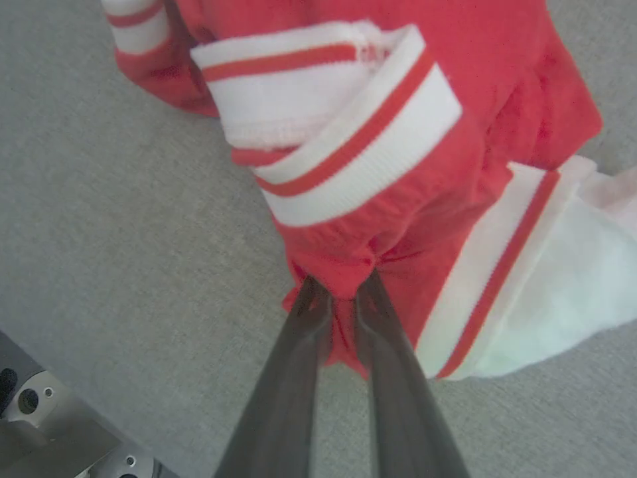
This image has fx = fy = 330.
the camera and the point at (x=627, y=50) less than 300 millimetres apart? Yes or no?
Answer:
yes
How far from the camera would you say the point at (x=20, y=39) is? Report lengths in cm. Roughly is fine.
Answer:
14 centimetres
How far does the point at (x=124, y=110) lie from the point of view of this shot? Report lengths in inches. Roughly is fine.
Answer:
5 inches
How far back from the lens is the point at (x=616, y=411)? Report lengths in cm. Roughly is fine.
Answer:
12 centimetres
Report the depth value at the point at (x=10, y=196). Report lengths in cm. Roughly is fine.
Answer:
14 centimetres
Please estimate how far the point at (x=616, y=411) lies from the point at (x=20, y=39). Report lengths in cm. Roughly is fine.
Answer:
30 centimetres
